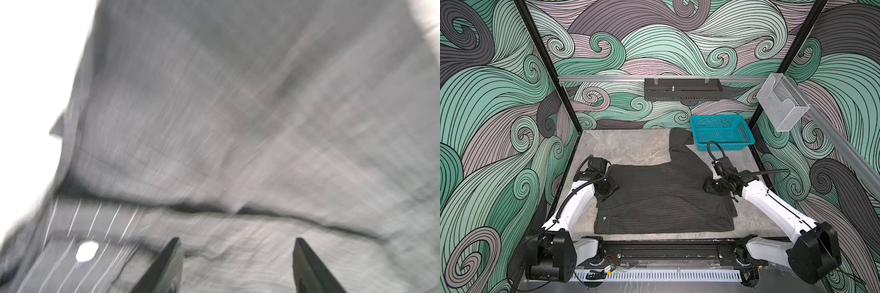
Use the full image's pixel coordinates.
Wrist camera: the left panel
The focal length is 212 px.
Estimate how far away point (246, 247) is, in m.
0.216
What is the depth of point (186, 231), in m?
0.190
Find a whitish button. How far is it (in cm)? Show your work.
Position in the image: (87, 250)
Endpoints: (82, 262), (91, 240)
Span in the image = √((91 - 82)² + (262 - 240)²) = 24 px
Actual span ≈ 1.9 cm
Distance = focal length · actual span / span in the image = 212 · 1.9 / 24 = 16.8 cm
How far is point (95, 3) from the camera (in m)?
0.126
